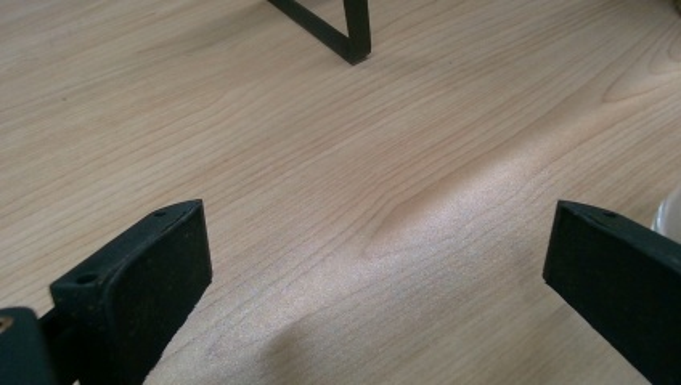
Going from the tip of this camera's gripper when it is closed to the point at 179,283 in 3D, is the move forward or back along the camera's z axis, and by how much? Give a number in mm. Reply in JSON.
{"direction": "back", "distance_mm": 35}

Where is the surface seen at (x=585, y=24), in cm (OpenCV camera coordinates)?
(13.4, -9.2, 18.8)

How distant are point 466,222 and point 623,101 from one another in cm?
9.6

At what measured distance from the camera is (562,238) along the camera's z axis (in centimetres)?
8.5

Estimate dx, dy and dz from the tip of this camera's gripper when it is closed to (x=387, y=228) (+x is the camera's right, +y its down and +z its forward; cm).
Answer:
(0.7, 0.7, 1.6)

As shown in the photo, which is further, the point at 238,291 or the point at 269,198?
the point at 269,198

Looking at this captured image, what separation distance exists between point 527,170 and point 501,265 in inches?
1.73

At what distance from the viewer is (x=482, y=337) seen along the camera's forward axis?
101 mm

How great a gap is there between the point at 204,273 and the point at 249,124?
4.08 inches

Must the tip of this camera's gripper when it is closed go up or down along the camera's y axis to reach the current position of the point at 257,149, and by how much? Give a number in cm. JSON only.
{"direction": "up", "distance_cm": 2.7}

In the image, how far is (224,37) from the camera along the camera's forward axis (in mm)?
238

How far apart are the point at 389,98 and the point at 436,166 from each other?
0.049 meters

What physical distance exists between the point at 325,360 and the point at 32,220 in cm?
15.1

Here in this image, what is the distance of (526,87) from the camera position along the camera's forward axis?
0.165 m

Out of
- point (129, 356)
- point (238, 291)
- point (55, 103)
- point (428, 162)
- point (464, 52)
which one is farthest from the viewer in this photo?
point (55, 103)

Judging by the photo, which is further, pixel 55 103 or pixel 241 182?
pixel 55 103

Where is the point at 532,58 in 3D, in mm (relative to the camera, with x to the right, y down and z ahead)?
(99, -69, 177)

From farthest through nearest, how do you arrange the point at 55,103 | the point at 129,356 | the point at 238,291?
the point at 55,103 > the point at 238,291 > the point at 129,356

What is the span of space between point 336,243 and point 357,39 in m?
0.114

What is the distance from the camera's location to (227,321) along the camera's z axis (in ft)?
0.378

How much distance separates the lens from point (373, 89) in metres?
0.180

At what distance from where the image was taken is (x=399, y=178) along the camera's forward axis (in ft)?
0.466

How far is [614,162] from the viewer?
132 millimetres

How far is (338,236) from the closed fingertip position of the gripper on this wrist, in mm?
22

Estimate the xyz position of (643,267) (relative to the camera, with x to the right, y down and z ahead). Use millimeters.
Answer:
(58, 14, 66)

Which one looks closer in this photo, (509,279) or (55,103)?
(509,279)

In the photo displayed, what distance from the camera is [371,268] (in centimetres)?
12.0
